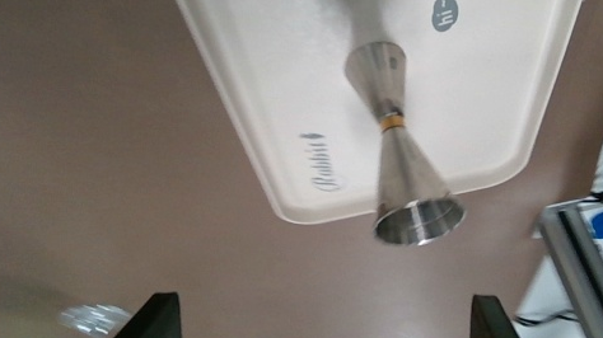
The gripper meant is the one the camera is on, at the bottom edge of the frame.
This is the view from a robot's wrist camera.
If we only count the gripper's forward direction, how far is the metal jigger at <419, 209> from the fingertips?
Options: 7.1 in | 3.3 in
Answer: 3.3 in
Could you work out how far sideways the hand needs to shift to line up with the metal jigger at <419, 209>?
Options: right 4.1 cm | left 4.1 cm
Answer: right 4.1 cm
